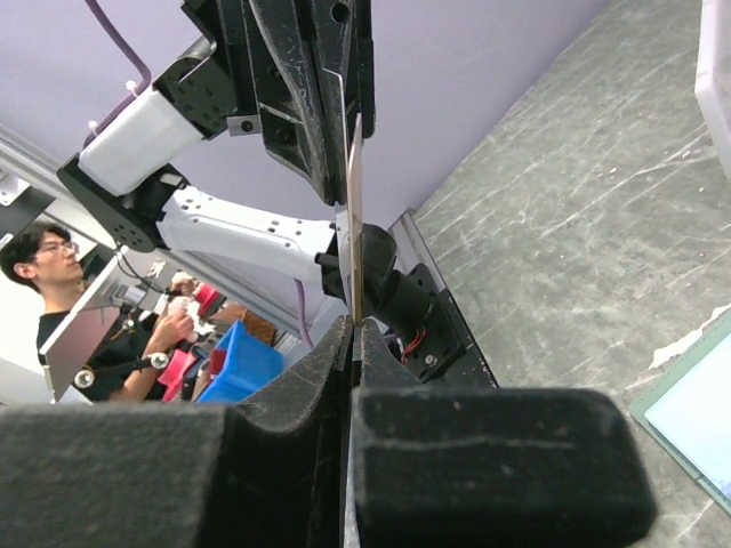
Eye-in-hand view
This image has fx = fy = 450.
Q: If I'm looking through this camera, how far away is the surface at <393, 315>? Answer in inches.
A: 20.1 inches
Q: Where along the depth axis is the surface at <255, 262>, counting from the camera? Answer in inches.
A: 19.7 inches
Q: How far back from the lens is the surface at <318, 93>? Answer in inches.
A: 7.2 inches
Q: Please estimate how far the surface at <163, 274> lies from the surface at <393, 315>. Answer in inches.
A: 26.0 inches
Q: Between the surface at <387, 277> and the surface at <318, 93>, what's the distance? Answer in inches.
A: 13.0 inches
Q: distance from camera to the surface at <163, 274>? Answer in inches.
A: 38.1 inches
